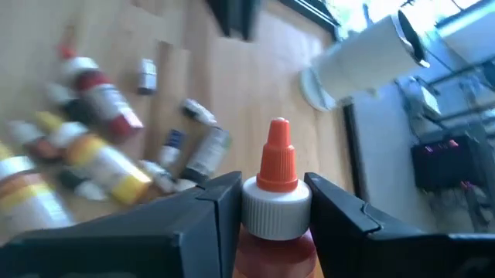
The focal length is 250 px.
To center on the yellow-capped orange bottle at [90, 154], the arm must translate left.
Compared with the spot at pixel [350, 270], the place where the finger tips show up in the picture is higher.
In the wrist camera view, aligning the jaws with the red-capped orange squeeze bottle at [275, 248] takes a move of 0.1 inches left and 0.4 inches down.
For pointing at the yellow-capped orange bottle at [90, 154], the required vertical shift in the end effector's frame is down.
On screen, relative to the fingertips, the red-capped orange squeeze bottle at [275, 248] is lower.
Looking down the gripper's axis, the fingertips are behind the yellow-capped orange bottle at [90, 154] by 4.7 inches.
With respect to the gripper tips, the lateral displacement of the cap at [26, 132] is 8.9 inches left.
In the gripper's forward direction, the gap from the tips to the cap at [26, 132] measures 5.0 inches.
